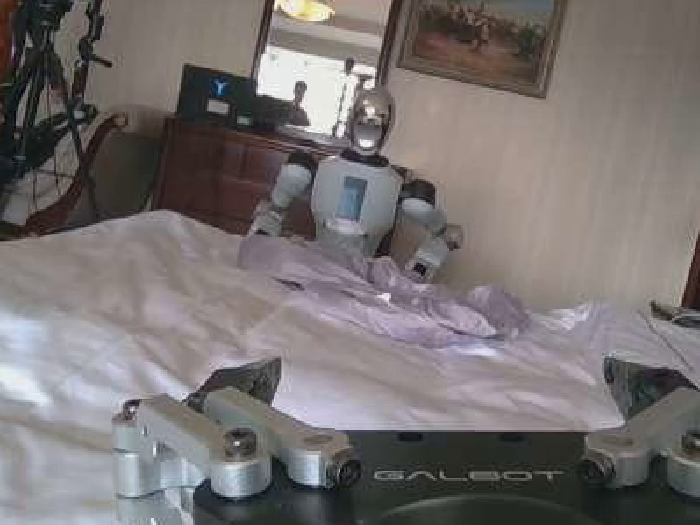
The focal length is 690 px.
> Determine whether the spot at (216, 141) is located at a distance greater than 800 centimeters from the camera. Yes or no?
no
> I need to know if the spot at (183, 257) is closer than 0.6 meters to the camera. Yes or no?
no
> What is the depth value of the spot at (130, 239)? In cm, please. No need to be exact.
Somewhere near 146 centimeters.
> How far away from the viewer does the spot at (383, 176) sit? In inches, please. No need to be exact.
It's 87 inches away.
